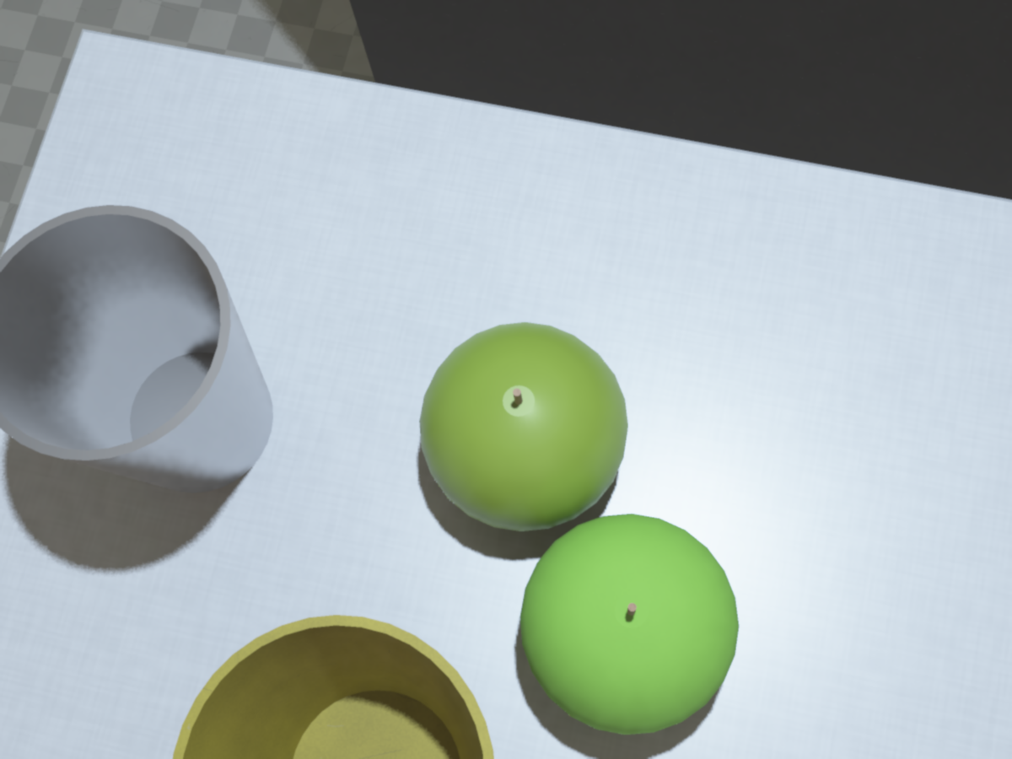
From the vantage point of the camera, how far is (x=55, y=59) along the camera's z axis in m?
1.261

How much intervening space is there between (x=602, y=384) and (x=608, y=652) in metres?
0.085

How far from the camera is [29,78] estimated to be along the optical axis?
1256mm

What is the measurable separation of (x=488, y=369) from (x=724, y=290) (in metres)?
0.113

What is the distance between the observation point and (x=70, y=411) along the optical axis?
439 millimetres

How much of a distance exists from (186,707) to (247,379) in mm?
122

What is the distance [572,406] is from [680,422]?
73mm

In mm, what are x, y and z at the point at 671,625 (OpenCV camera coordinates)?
(49, 73, 395)

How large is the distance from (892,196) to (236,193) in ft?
0.813

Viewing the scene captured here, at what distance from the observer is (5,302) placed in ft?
1.319

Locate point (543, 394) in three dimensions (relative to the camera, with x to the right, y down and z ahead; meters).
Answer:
(0.012, 0.005, 0.416)

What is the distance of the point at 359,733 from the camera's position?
17.66 inches

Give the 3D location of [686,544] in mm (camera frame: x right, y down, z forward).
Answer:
(56, 51, 412)

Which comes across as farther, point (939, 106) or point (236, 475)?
point (939, 106)

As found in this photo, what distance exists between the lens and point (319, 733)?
1.474 feet

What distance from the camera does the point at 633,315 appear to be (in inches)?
19.22

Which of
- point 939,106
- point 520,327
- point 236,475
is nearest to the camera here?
point 520,327

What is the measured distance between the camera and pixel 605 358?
1.589ft

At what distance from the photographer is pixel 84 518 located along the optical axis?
48.0 centimetres

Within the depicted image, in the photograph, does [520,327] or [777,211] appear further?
[777,211]

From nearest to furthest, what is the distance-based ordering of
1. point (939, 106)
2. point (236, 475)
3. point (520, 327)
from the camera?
point (520, 327) < point (236, 475) < point (939, 106)

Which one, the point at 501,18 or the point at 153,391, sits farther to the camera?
the point at 501,18
